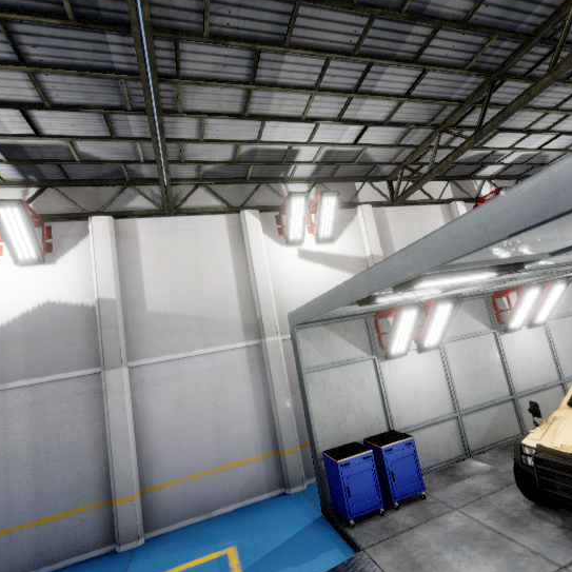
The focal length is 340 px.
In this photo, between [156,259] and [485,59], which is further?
[156,259]

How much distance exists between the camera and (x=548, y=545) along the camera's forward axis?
4707mm

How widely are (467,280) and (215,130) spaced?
6.78 m

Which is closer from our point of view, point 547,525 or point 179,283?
point 547,525

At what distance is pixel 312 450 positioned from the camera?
24.7 feet

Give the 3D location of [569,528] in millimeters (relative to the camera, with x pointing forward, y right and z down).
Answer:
(4955, 4406, 3765)

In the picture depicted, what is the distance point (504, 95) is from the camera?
8.69m

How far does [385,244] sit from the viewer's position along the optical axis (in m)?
11.6

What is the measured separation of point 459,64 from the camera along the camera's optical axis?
24.3 ft

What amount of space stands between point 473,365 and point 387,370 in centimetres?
271

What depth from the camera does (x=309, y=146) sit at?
9.63 meters

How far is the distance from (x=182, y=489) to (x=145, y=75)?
346 inches

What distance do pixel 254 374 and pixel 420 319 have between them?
480 centimetres

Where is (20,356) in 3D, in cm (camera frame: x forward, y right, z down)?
(824, -619, 166)

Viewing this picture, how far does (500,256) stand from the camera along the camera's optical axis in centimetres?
355

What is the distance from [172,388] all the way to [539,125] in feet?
44.8

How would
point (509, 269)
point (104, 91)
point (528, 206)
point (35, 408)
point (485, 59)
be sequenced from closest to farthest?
point (528, 206), point (509, 269), point (104, 91), point (485, 59), point (35, 408)

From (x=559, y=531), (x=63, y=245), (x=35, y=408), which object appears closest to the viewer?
(x=559, y=531)

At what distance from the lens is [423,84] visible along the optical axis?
7.86 m

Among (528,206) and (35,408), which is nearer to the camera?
(528,206)

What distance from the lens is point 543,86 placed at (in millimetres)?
6747

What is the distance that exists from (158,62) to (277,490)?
10076 mm

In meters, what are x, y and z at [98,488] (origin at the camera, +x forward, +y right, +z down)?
(8.02, -4.32, 4.69)
